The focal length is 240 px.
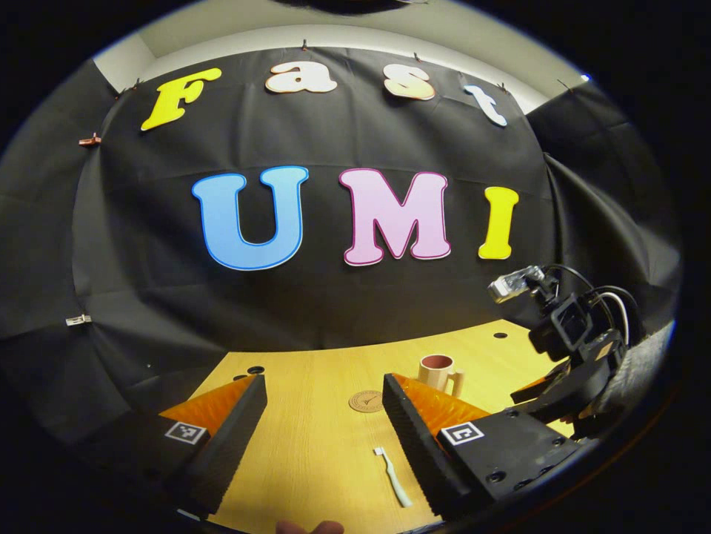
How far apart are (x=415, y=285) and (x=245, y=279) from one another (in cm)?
51.9

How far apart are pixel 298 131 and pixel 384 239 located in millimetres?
445

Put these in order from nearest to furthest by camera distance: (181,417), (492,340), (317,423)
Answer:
(181,417) → (317,423) → (492,340)

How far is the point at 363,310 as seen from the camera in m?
0.723

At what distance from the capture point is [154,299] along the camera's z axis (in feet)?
1.765

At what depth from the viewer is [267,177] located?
0.574 metres

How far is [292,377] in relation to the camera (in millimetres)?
579

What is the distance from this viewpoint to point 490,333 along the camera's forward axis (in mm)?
774

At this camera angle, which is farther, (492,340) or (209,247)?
(492,340)

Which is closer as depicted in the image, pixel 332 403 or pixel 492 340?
pixel 332 403

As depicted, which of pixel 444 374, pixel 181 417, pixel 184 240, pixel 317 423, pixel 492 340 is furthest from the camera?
pixel 492 340

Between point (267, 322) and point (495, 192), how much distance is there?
944 millimetres

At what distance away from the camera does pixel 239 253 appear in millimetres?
596

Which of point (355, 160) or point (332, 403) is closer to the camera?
point (332, 403)

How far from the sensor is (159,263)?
1.760 feet

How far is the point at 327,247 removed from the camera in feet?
2.158

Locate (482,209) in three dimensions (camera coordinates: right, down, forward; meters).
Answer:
(0.461, -0.232, 0.742)

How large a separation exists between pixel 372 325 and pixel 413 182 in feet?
1.718

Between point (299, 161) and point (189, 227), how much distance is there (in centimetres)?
38.2

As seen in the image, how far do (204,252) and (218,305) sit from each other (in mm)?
186

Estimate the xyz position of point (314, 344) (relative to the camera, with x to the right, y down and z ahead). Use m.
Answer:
(-0.128, 0.283, 0.716)

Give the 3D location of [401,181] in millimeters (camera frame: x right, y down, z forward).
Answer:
(145, -291, 663)

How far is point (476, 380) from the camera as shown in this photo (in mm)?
489
